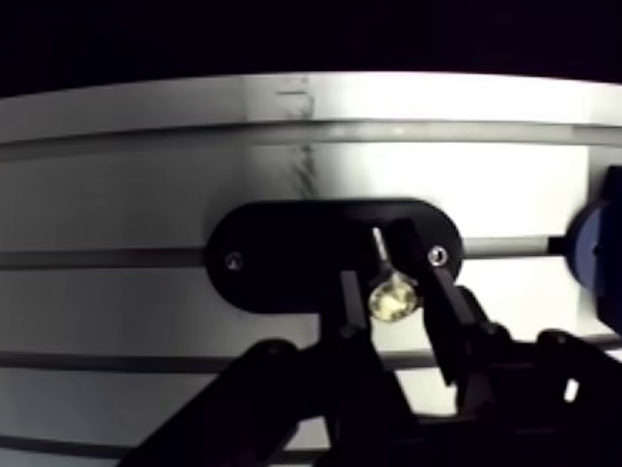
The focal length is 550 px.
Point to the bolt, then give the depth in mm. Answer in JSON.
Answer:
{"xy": [389, 302], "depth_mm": 177}

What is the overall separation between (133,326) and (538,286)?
18.3cm

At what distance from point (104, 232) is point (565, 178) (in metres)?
0.202

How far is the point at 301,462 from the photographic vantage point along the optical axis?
0.247 meters

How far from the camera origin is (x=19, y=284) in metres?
0.225

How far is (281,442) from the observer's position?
12.9 cm

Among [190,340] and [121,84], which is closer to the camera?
[121,84]

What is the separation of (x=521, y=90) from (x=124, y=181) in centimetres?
17.2

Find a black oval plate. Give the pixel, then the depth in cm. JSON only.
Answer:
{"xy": [266, 252], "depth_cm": 21.5}

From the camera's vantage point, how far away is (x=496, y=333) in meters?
0.135

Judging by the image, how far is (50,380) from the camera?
0.235 metres

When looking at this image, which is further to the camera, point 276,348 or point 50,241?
point 50,241

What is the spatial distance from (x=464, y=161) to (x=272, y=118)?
3.19 inches

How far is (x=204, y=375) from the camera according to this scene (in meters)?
0.236

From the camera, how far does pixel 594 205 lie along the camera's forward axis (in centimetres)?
21.9

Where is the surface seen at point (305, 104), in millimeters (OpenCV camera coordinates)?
(-2, -51, 214)

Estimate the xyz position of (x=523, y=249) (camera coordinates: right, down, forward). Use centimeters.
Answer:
(9.6, 0.7, 23.5)

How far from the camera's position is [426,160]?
0.220m
